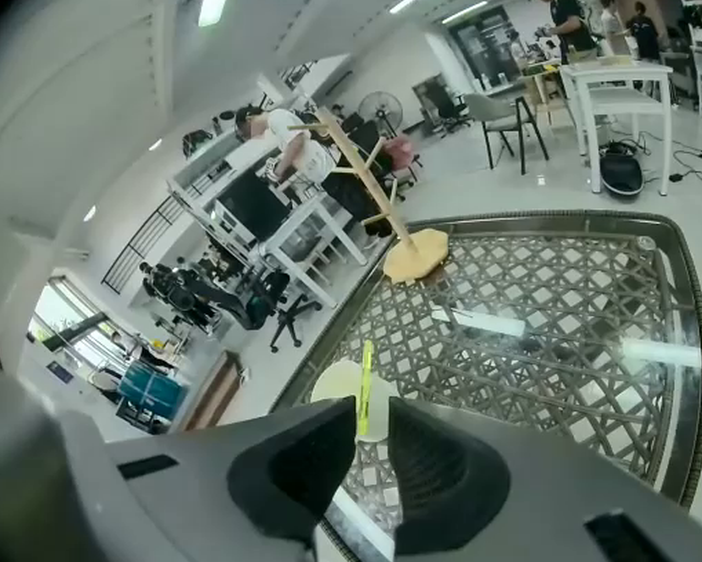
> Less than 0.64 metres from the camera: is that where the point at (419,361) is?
yes
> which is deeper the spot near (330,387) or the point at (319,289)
the point at (319,289)
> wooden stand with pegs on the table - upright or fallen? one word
Upright
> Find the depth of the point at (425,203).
2.072 metres
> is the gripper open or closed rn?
Mostly closed, small gap
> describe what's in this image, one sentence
A gripper holds a thin yellow-green item over a glass-topped woven table with a wooden peg stand on it, in a bright workspace with people, desks and chairs behind.
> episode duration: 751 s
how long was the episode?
The episode lasted 751 s.
